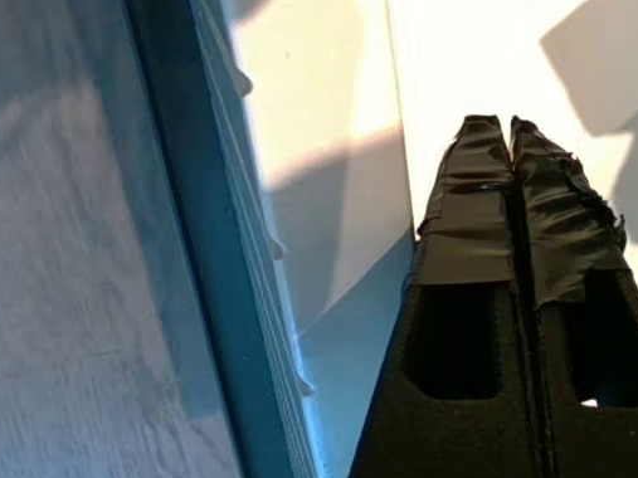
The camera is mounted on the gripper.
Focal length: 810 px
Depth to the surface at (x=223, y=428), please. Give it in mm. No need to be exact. 612 millimeters.
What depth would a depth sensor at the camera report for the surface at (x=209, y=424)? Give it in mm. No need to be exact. 605 millimeters.
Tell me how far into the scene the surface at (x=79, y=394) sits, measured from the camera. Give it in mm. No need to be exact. 575 millimeters.
